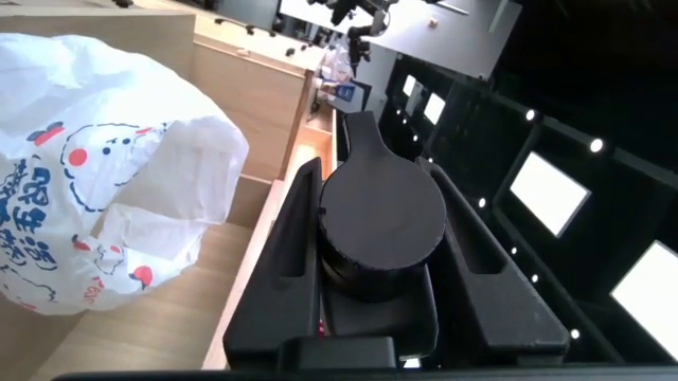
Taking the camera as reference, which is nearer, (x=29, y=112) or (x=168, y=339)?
(x=29, y=112)

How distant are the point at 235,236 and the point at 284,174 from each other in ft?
0.673

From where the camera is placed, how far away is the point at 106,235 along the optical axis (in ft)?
1.421

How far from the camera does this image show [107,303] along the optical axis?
354 millimetres

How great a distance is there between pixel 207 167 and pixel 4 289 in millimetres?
249

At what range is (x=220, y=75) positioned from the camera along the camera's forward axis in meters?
0.775

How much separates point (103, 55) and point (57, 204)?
17.2 centimetres

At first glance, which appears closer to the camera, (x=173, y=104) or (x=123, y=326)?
(x=173, y=104)

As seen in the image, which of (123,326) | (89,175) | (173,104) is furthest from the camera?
(123,326)

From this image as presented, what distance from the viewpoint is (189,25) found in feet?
2.261

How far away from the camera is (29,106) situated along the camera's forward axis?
0.291m

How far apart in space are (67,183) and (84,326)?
43.7 centimetres

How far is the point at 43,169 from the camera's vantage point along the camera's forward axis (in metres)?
0.265

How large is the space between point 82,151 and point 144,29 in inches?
13.92

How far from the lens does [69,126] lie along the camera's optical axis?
0.289 m

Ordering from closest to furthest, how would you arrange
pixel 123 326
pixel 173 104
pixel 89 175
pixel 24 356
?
pixel 89 175 → pixel 173 104 → pixel 24 356 → pixel 123 326

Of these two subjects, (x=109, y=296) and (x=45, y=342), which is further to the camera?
(x=45, y=342)

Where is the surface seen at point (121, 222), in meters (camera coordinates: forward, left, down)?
(0.470, 0.300, 0.048)

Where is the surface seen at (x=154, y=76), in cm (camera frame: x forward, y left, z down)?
(36.8, 19.9, -12.0)

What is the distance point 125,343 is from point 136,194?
0.870 feet

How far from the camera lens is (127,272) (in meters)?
0.370

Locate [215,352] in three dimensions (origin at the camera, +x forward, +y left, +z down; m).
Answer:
(0.429, 0.155, 0.208)

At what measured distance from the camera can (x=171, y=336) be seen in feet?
1.954
